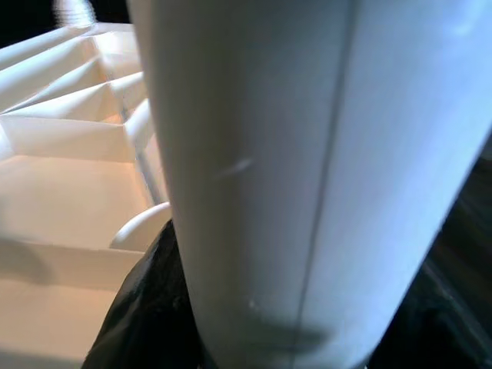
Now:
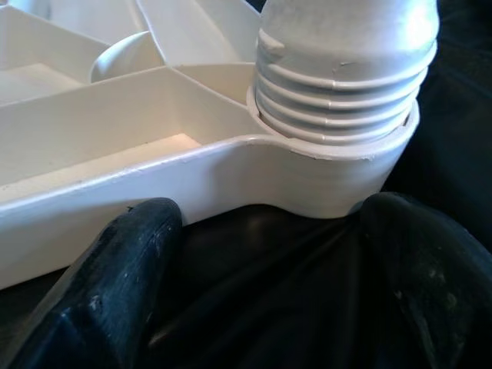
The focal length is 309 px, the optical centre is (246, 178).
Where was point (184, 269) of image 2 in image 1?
out of view
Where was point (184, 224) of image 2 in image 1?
out of view
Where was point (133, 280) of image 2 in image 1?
on the gripper
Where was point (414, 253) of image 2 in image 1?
on the gripper
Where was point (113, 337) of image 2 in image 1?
on the gripper
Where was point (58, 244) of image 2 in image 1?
out of view
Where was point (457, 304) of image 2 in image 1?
on the gripper
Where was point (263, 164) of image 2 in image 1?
out of view
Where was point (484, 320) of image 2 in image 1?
on the gripper
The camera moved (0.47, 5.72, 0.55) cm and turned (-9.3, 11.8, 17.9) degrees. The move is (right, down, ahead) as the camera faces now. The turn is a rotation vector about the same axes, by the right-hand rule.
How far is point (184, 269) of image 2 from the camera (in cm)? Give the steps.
Match in image 1: out of view, so can't triangulate
Depth: about 9.8 cm
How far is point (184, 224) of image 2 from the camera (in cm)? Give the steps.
Match in image 1: out of view, so can't triangulate
Depth: about 10.4 cm
